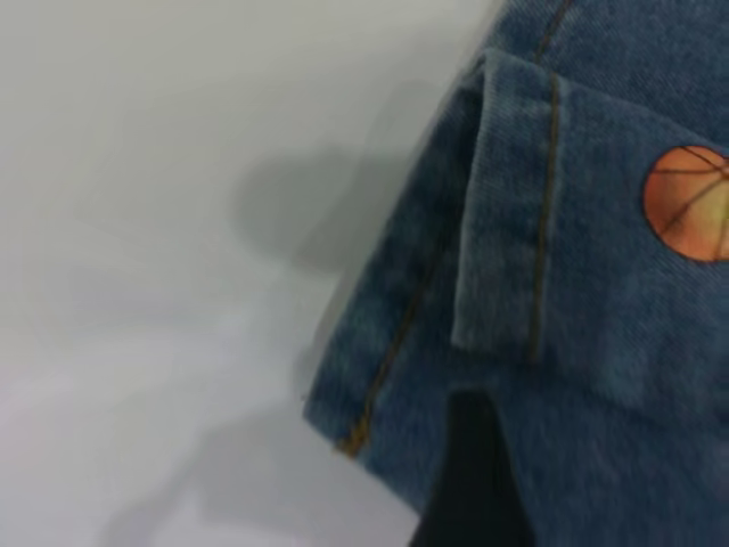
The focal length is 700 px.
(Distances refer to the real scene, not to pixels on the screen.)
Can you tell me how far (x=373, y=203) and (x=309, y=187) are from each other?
17 millimetres

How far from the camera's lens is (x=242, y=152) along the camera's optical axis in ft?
0.605

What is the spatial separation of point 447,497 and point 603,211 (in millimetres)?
98

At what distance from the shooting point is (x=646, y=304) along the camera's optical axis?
16.2cm

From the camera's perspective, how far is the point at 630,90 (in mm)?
174

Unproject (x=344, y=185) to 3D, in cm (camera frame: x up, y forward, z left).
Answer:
(2.5, 18.1, 0.7)

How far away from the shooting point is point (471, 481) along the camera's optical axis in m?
0.094

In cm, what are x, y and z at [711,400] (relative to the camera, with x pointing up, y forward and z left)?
(-2.7, 15.8, -7.6)

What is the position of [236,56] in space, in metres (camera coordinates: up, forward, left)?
(0.060, 0.187, 0.036)

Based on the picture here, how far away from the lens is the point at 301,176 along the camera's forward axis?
0.182 meters

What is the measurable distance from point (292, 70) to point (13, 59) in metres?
0.078

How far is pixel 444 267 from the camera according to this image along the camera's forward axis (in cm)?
17.1

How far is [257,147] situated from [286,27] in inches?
1.30

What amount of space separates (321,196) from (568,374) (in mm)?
75

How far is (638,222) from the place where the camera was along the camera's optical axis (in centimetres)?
16.5

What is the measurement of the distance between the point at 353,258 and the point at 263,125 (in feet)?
0.140

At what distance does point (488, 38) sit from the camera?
17.9cm

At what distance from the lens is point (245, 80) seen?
0.186 meters
